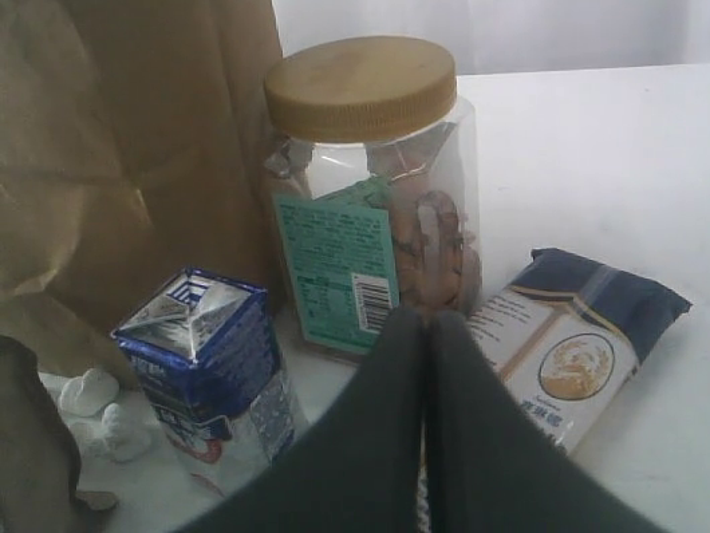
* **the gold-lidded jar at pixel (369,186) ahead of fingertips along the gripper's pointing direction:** 20.0 cm.
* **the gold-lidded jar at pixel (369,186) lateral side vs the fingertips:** Left.
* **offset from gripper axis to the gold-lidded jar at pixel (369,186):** 2.6 cm to the left; 4.2 cm down.
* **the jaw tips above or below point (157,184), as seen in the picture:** Below.
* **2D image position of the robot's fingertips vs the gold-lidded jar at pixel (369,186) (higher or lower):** Lower.
